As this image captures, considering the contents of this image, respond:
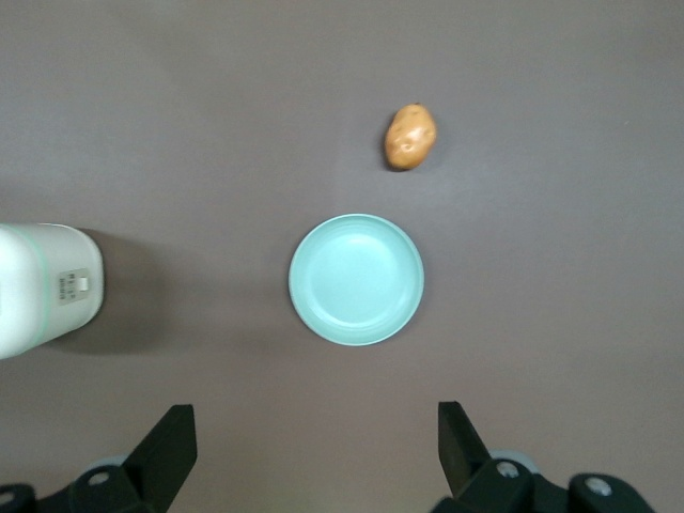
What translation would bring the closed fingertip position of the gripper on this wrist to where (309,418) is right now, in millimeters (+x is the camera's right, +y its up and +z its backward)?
(-50, -205, -503)

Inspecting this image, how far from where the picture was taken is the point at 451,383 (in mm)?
654

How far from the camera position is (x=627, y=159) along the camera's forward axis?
0.627 metres

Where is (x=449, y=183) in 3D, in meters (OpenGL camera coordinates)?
(0.156, 0.113, -0.628)

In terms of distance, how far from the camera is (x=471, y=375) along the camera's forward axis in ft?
2.144

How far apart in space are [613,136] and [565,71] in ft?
0.407

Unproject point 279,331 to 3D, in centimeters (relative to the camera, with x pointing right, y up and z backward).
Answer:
(-10.5, -11.7, -64.5)

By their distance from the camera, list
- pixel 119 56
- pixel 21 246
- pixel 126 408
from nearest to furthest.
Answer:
pixel 21 246 < pixel 119 56 < pixel 126 408

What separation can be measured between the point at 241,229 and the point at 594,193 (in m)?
0.548

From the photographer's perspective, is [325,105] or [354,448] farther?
[354,448]

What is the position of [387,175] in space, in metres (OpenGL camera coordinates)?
(0.062, 0.124, -0.626)

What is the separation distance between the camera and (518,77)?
615 millimetres

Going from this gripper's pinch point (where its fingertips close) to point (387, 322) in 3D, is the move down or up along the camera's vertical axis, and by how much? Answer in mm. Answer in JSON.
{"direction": "down", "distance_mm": 46}

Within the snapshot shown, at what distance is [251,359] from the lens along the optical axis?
0.649 metres

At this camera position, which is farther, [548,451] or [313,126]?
[548,451]

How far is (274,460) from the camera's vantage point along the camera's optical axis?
0.663m

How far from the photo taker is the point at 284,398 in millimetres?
655

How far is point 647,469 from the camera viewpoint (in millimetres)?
670

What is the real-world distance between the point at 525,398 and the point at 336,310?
0.337 m

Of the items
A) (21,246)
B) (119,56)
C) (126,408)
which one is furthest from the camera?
(126,408)

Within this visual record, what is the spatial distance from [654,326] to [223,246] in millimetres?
692

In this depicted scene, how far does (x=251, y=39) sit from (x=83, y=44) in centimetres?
25.0

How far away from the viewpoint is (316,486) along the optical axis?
26.29 inches

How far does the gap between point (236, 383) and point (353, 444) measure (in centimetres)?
21.1

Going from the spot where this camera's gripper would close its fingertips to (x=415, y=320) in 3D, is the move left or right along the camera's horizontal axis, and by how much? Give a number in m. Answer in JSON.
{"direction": "right", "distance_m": 0.117}

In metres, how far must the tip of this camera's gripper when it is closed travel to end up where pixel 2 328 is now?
0.485
